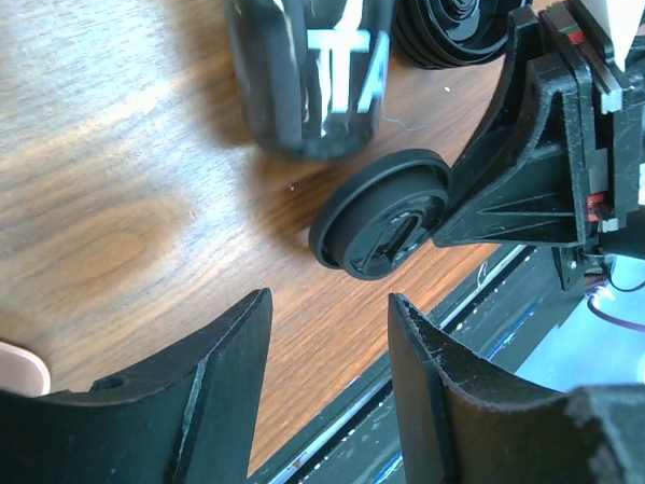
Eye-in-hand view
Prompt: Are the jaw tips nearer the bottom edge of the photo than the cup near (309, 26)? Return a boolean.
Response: True.

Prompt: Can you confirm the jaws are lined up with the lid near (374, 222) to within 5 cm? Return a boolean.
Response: true

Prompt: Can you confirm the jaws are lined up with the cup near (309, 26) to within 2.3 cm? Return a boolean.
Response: false

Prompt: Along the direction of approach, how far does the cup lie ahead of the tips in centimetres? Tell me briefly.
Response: That'd be 8.7 cm.

